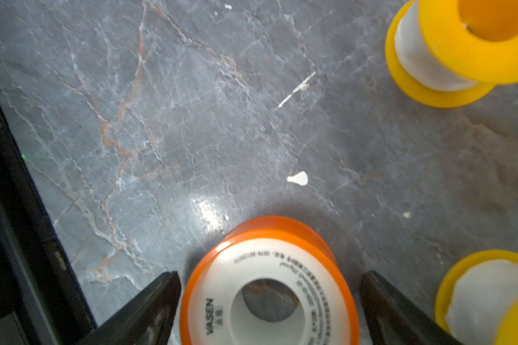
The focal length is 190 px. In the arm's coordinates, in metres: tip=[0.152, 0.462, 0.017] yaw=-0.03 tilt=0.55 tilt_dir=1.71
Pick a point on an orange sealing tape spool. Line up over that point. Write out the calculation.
Orange sealing tape spool: at (273, 249)
Spot straight below the gripper: (271, 276)
Error right in the image ~ 0.002 m
Error up in the image ~ 0.020 m
Image right, in the arm's axes = (cos(yaw), sin(yaw)) = (cos(-0.03), sin(-0.03)) = (1.000, -0.030)
Image up, in the arm's axes = (-sin(yaw), cos(yaw)) = (0.030, 1.000)
Move = error right * image right + error up * image up = 0.002 * (1.000, -0.030) + 0.020 * (0.030, 1.000) = (0.003, 0.020) m
Goal = tip + move = (0.152, 0.462) + (0.003, 0.020) = (0.155, 0.482) m
Length of the move = sqrt(0.003**2 + 0.020**2) = 0.02022 m
Already lined up (within 0.02 m)? 0.02022 >= 0.02, so no
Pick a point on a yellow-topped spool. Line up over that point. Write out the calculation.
Yellow-topped spool: at (493, 32)
Spot straight below the gripper: (271, 276)
Error right in the image ~ 0.098 m
Error up in the image ~ 0.108 m
Image right, in the arm's axes = (cos(yaw), sin(yaw)) = (cos(-0.03), sin(-0.03)) = (1.000, -0.030)
Image up, in the arm's axes = (-sin(yaw), cos(yaw)) = (0.030, 1.000)
Move = error right * image right + error up * image up = 0.098 * (1.000, -0.030) + 0.108 * (0.030, 1.000) = (0.101, 0.105) m
Goal = tip + move = (0.152, 0.462) + (0.101, 0.105) = (0.253, 0.567) m
Length of the move = sqrt(0.101**2 + 0.105**2) = 0.146 m
Already lined up (within 0.02 m)? 0.146 >= 0.02, so no
